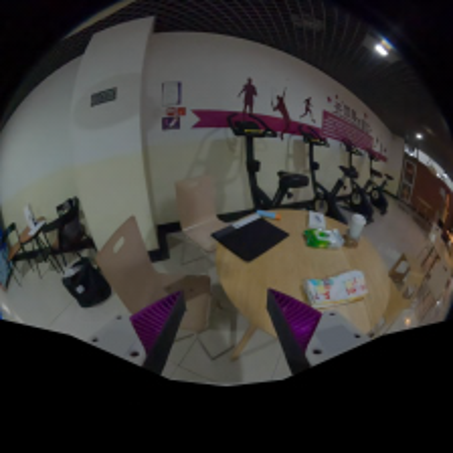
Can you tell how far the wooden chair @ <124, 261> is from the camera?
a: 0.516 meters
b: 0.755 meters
b: 0.755 meters
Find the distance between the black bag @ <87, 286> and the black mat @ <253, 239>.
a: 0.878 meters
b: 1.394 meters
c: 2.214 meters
b: 1.394 meters
